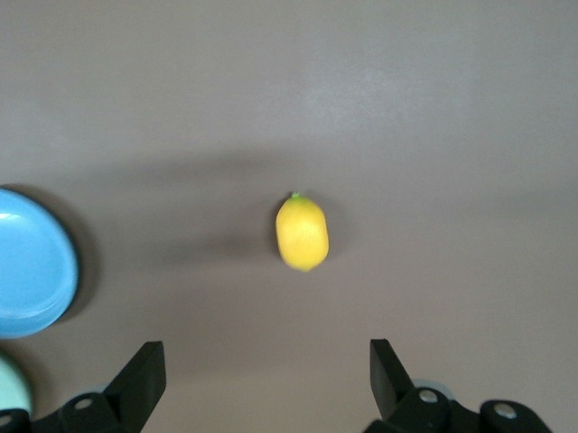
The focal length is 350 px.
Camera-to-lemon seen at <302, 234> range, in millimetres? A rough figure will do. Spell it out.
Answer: Three hundred ninety-eight millimetres
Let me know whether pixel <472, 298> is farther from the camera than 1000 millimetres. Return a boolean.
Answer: False
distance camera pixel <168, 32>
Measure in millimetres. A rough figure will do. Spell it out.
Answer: Three hundred ninety-seven millimetres
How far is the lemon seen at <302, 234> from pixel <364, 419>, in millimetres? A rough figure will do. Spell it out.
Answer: Three hundred twenty-one millimetres
